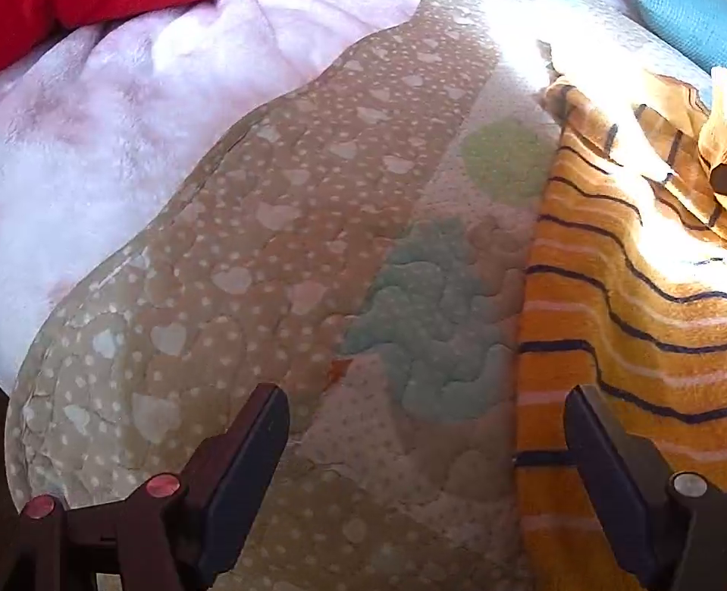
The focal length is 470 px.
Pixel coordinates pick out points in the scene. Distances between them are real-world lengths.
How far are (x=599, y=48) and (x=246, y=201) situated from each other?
451 millimetres

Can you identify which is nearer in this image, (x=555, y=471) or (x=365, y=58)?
(x=555, y=471)

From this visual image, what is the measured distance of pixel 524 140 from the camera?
0.267m

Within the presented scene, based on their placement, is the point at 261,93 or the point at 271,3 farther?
the point at 271,3

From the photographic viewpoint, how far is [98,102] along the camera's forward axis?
20.9cm

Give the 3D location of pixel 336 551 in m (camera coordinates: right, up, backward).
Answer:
(-0.010, -0.080, -0.130)

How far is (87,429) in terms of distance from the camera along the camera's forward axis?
137mm

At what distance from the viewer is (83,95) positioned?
213mm

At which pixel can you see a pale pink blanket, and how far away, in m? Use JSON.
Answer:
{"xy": [74, 136], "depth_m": 0.188}

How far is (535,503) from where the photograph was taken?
129 mm

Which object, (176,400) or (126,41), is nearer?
(176,400)

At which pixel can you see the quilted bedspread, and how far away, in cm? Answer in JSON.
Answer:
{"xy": [279, 243], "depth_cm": 17.8}

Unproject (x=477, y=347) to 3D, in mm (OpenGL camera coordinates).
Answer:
(42, -19, -167)

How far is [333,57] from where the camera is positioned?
0.914ft

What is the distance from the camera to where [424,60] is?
295mm

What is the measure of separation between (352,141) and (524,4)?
14.40 inches

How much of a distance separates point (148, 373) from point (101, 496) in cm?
5.0

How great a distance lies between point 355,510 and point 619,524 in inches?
3.23

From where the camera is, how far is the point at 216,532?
0.237ft
